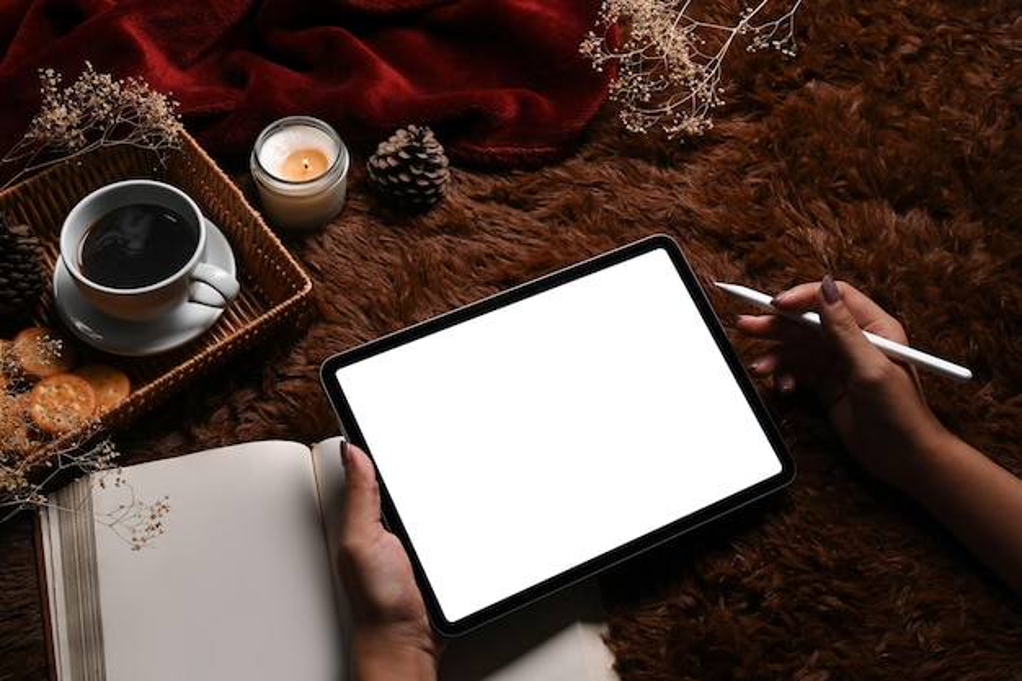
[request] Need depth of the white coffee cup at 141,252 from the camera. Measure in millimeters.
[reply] ~1020 mm.
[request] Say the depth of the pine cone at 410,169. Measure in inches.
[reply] ~43.6 in.
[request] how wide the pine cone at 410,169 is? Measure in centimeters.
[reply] ~5.5 cm.
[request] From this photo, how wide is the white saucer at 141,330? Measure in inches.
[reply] ~4.5 in.
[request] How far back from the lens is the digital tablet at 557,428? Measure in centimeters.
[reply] ~102.9 cm.
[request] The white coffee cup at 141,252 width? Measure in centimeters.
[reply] ~9.1 cm.
